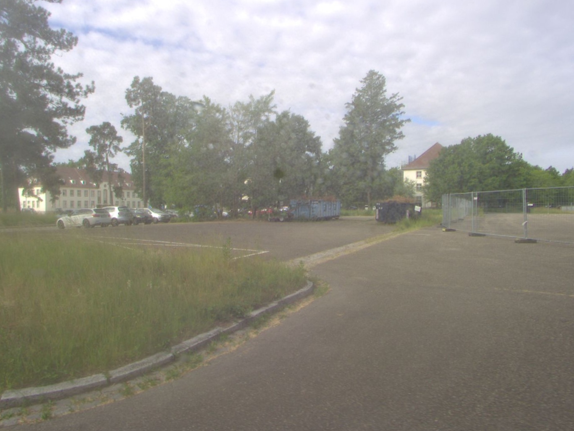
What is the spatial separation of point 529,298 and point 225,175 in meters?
27.5

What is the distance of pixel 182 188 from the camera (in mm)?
34765

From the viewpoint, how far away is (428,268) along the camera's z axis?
10.2m

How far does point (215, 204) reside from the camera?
1412 inches

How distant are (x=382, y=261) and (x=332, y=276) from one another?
8.84 feet

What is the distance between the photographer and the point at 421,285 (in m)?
8.05

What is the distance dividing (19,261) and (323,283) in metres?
5.79

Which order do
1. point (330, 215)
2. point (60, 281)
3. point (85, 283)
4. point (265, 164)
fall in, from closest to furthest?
point (60, 281) < point (85, 283) < point (265, 164) < point (330, 215)

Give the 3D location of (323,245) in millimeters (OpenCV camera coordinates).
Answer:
(1328, 1092, 15741)

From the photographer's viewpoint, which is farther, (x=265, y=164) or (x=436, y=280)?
(x=265, y=164)

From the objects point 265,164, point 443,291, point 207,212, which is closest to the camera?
point 443,291

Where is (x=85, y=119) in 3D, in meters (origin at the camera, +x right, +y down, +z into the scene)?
(-11.11, -5.07, 21.63)

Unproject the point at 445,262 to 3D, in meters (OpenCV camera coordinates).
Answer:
(4.20, 1.20, 11.52)

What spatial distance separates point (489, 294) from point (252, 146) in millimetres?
26435

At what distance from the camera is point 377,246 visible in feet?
52.2

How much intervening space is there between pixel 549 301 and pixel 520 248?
8.84 meters

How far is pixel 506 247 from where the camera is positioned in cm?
1505

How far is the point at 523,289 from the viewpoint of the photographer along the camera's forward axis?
7883 mm

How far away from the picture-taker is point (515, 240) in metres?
18.2

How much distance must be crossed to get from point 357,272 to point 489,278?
8.64 ft

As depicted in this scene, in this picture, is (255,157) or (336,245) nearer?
(336,245)

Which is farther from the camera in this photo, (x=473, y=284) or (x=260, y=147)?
(x=260, y=147)

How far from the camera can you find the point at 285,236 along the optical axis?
18692 mm
